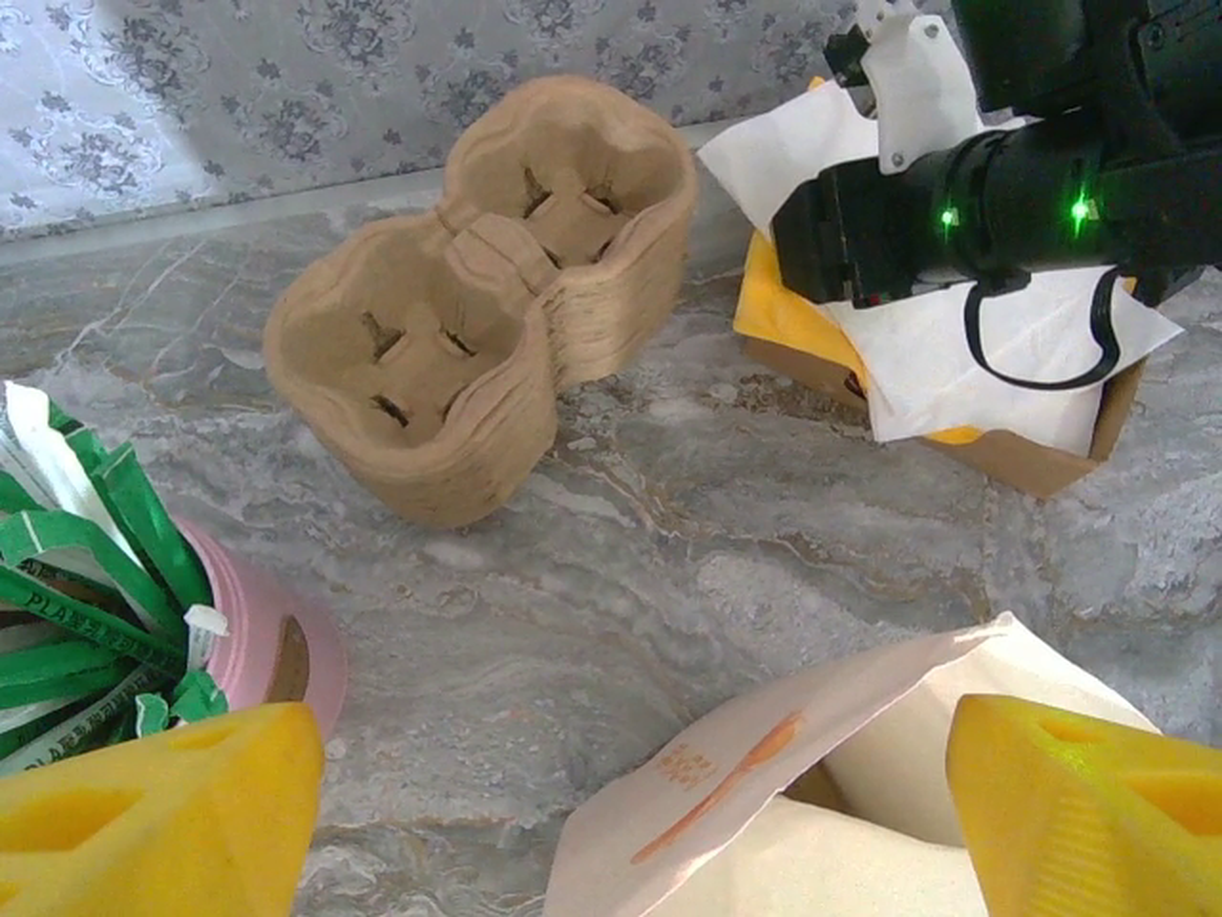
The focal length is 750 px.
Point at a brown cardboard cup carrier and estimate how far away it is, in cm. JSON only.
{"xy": [426, 344], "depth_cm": 35.8}
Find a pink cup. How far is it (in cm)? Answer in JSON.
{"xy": [281, 650], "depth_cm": 29.5}
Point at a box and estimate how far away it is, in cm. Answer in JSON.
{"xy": [1037, 469], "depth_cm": 42.4}
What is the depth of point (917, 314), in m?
0.43
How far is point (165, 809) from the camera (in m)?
0.07
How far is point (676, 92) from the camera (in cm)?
53.5
